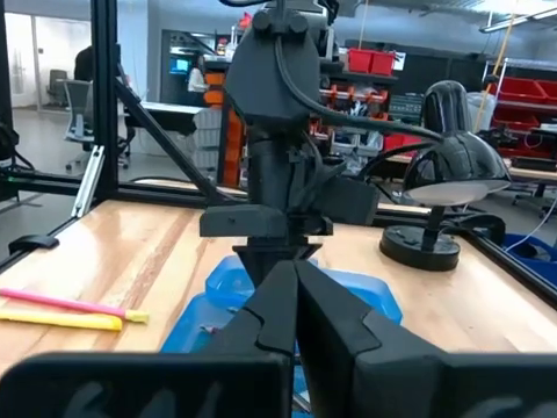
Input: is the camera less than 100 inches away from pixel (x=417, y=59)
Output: nope
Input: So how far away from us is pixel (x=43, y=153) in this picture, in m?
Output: 3.254 metres
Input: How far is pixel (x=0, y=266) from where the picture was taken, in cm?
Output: 45.0 centimetres
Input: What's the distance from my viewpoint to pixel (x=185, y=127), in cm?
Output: 342.1 centimetres
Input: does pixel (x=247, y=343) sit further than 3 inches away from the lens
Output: nope
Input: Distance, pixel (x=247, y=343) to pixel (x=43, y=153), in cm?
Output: 386.1 centimetres
